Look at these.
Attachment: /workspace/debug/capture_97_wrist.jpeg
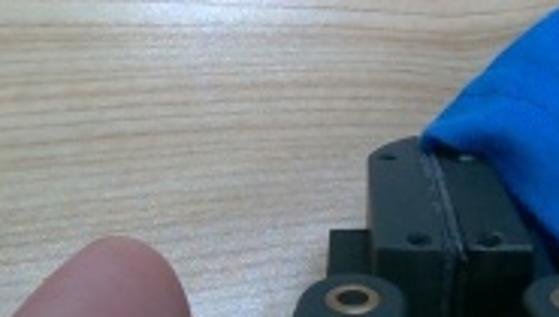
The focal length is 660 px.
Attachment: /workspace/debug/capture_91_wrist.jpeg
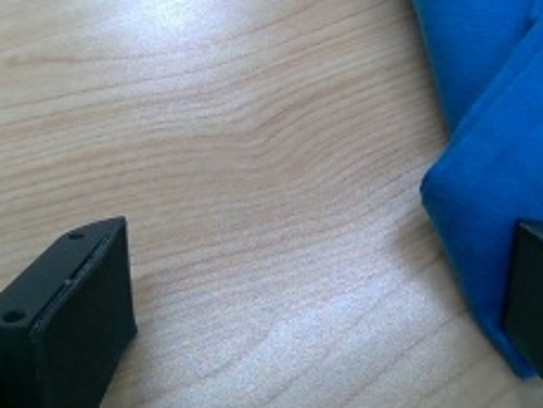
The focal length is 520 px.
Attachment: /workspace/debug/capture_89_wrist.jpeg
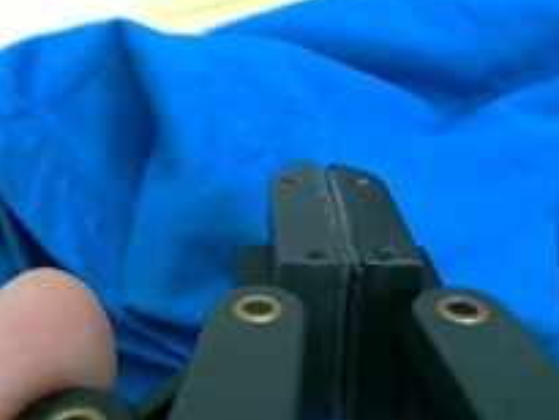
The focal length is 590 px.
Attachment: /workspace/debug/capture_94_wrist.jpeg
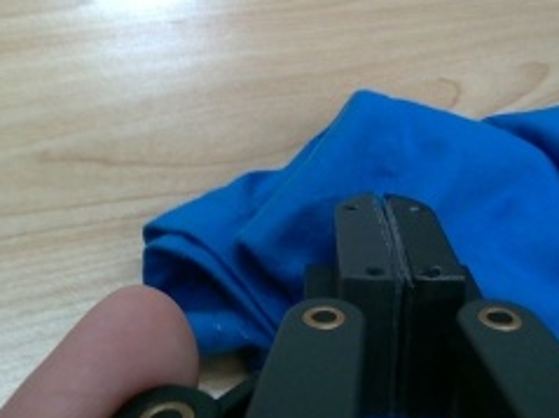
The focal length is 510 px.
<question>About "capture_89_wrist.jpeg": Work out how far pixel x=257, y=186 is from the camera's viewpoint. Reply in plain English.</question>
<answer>It's roughly 119 mm from the lens.</answer>
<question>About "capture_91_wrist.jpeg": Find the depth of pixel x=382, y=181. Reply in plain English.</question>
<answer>122 mm, roughly.</answer>
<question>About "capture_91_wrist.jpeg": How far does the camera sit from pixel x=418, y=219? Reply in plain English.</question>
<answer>Close to 117 mm.</answer>
